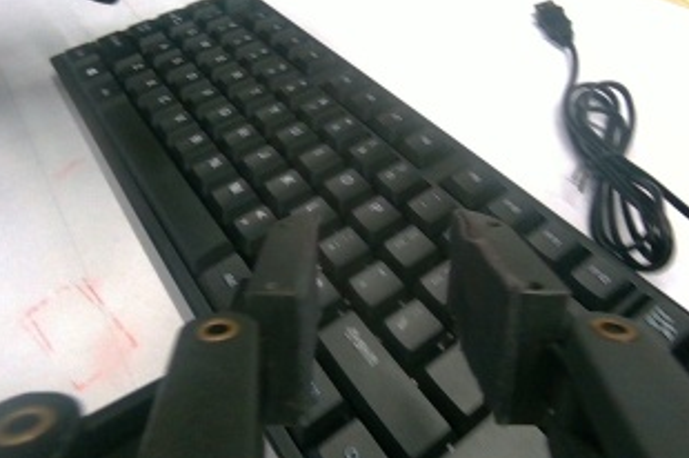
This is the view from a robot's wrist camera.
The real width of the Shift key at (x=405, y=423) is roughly 17 mm.
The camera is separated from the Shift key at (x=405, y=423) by 132 mm.
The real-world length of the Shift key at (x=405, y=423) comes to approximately 45 mm.
